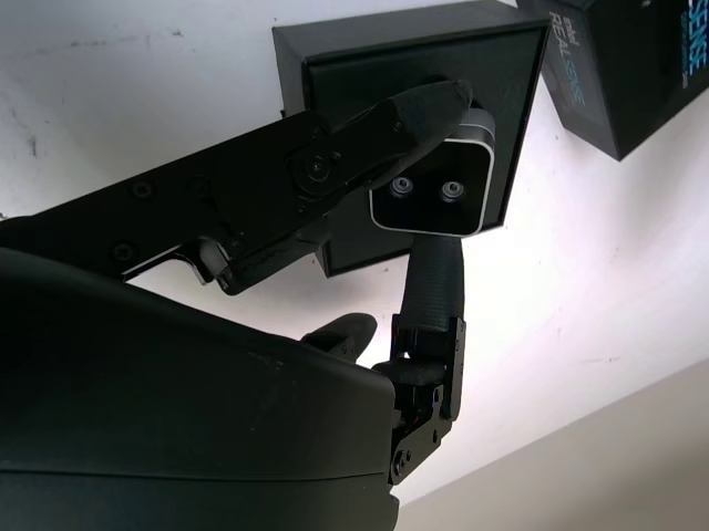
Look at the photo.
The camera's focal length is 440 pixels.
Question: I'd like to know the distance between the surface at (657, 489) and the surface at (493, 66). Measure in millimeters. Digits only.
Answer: 996

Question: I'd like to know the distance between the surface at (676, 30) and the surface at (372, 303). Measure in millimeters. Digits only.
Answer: 189

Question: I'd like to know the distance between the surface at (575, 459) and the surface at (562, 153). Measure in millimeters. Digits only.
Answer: 738

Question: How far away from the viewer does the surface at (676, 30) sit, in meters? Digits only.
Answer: 0.164

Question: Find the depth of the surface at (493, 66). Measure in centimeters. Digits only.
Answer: 14.3

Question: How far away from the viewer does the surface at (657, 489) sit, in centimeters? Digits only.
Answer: 83.0

